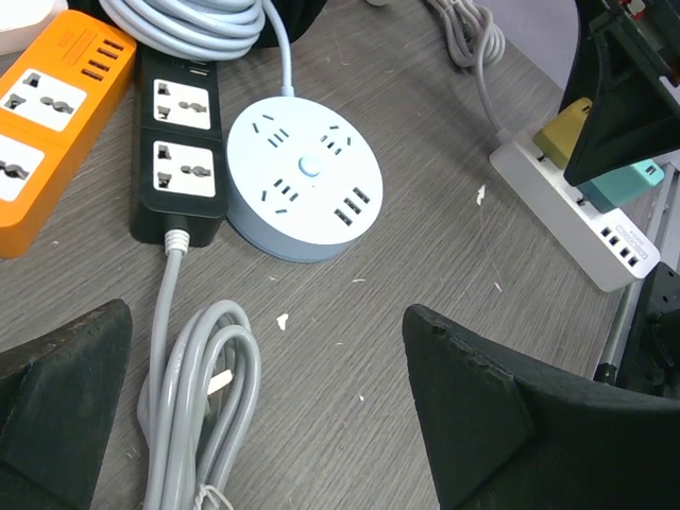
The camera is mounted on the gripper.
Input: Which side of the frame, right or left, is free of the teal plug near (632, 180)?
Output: left
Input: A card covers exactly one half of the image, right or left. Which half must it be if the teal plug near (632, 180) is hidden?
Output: right
